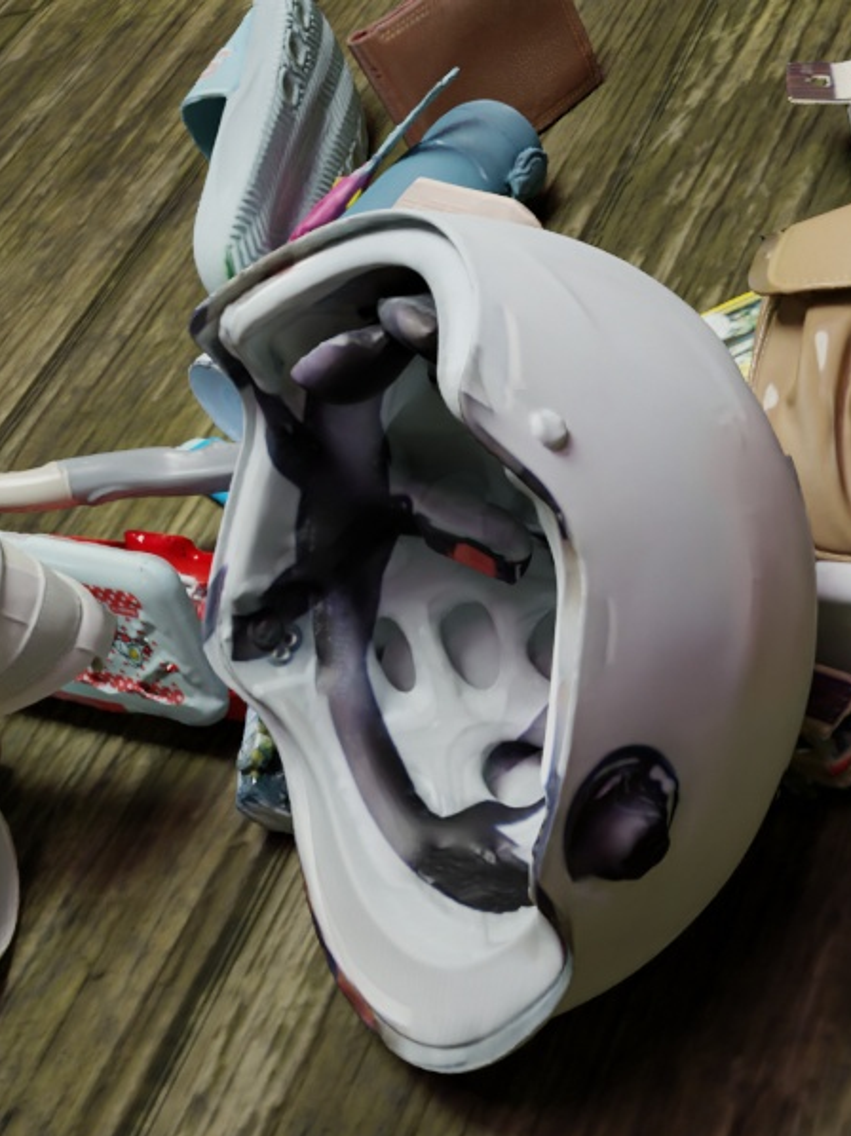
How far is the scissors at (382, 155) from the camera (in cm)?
87.2
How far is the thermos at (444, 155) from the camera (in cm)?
86.8
